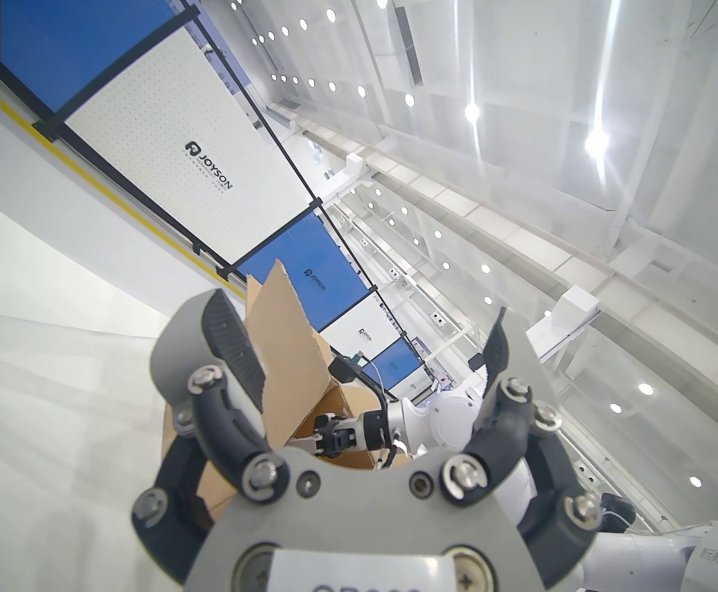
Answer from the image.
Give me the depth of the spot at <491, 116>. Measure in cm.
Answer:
About 528.9 cm.
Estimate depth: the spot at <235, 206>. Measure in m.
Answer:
About 2.225 m.
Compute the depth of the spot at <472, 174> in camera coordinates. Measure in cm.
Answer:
About 652.8 cm.
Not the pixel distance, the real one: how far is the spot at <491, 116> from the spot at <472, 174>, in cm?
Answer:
About 141.0 cm.
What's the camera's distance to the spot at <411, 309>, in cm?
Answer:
About 809.5 cm.
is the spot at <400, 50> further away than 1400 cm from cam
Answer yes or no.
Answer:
No.
